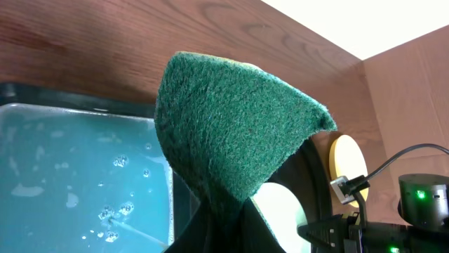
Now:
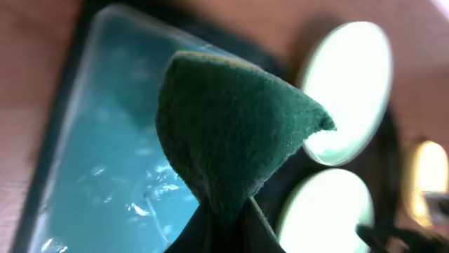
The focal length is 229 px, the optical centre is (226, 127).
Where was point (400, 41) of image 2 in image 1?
[295, 62]
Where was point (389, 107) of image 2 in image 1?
hidden
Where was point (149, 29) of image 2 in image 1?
[55, 108]
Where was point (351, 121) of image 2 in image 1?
hidden
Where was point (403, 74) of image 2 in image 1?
[306, 86]
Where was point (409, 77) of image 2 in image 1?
[312, 88]
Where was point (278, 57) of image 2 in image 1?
hidden
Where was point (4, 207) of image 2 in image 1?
out of view
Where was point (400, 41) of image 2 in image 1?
[296, 62]
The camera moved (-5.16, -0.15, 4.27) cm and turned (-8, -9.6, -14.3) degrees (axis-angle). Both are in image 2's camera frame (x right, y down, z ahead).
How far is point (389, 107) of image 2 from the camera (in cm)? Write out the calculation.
In image 1: hidden, so can't triangulate
Estimated depth ≈ 43.9 cm
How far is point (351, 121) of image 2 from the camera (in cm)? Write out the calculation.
In image 1: hidden, so can't triangulate
Estimated depth ≈ 35.6 cm
